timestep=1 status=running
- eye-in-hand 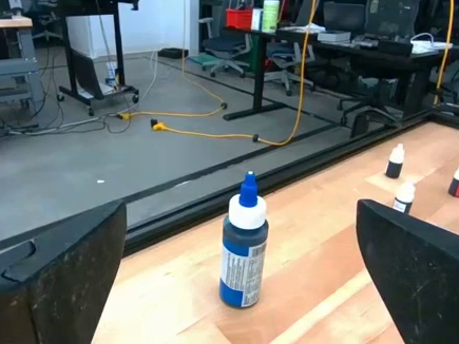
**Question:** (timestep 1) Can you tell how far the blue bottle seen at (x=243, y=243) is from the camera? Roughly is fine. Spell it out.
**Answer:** two hundred forty-eight millimetres

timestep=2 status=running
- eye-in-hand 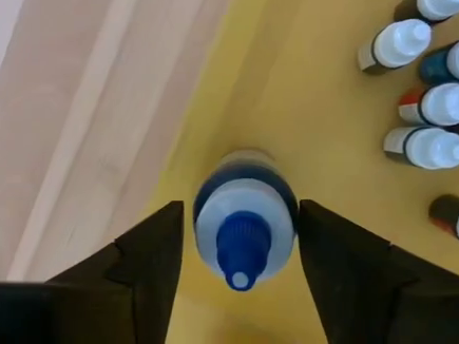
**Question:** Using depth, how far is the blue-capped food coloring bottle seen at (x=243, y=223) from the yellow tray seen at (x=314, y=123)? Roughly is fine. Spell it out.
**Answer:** one hundred eighteen millimetres

